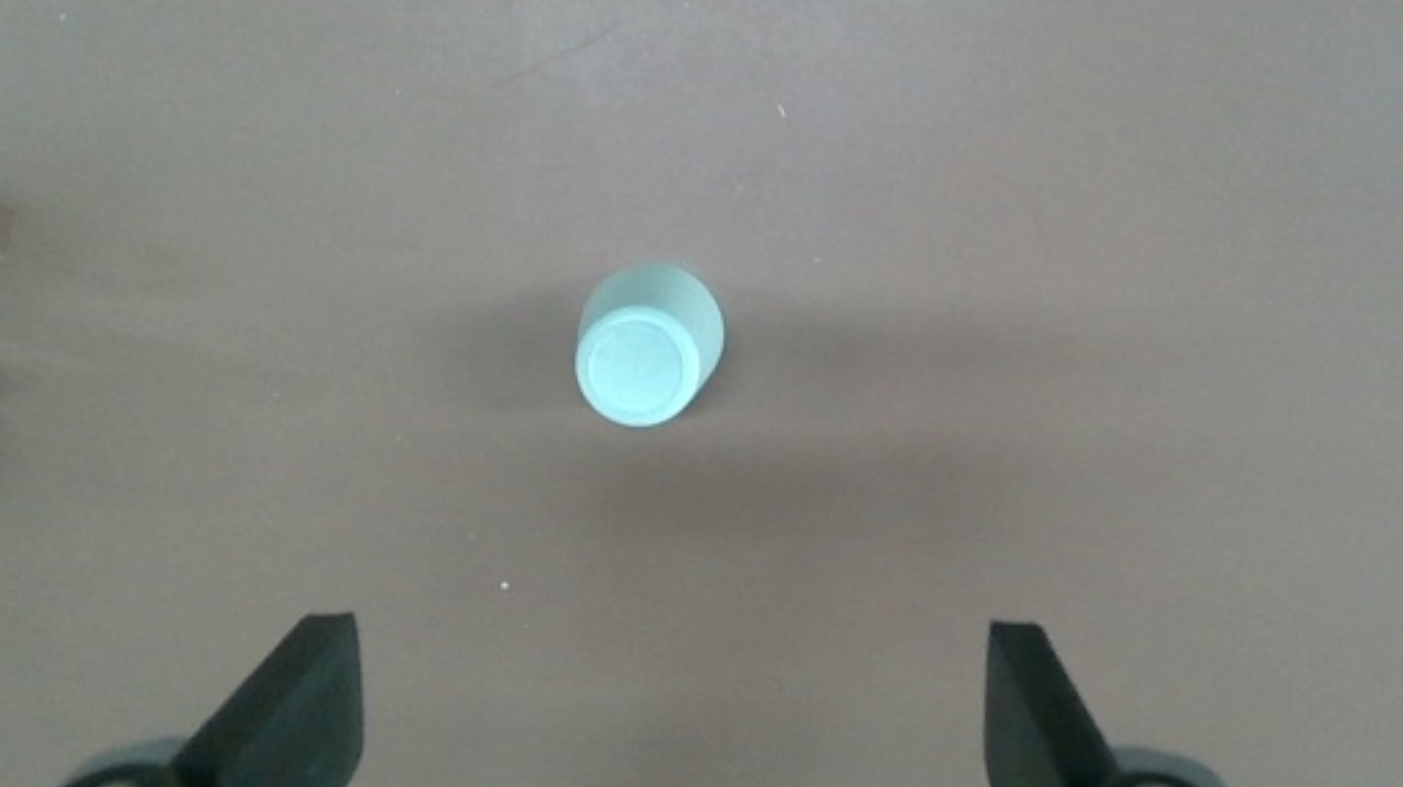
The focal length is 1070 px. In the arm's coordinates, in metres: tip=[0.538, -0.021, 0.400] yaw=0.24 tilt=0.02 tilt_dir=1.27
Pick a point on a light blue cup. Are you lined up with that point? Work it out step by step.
Light blue cup: pixel (653, 323)
Going straight down, the gripper lands at: (720, 296)
Gap right in the picture ≈ -0.029 m
Gap up in the picture ≈ 0.001 m
Picture right, in the arm's axes = (cos(yaw), sin(yaw)) = (cos(0.24), sin(0.24)) = (0.971, 0.238)
Picture up, in the arm's axes = (-sin(yaw), cos(yaw)) = (-0.238, 0.971)
Move = gap right × picture right + gap up × picture up = -0.029 × (0.971, 0.238) + 0.001 × (-0.238, 0.971) = (-0.028, -0.006) m
Goal = tip + move = (0.538, -0.021) + (-0.028, -0.006) = (0.510, -0.027) m
Distance to move = √((-0.028)² + (-0.006)²) = 0.029 m
Lined up (within 0.02 m)? 0.029 ≥ 0.02, so no
